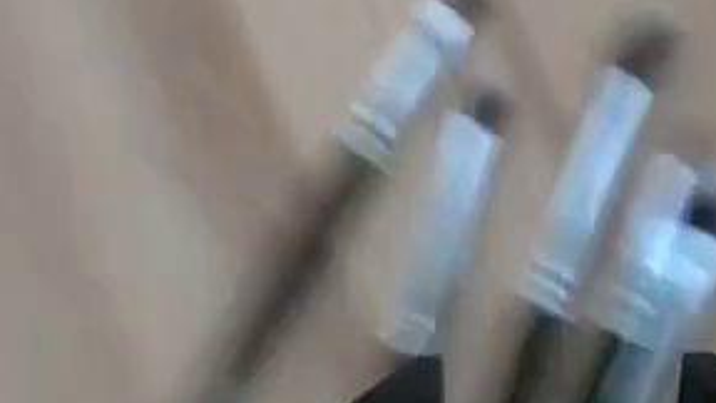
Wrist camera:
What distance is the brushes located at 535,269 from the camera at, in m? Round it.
0.13 m

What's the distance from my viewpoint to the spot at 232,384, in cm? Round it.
14 cm

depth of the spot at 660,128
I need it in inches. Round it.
5 in

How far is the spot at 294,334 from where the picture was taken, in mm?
141 mm

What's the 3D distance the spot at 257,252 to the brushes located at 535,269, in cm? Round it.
5 cm

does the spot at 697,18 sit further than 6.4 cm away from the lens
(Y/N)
Y

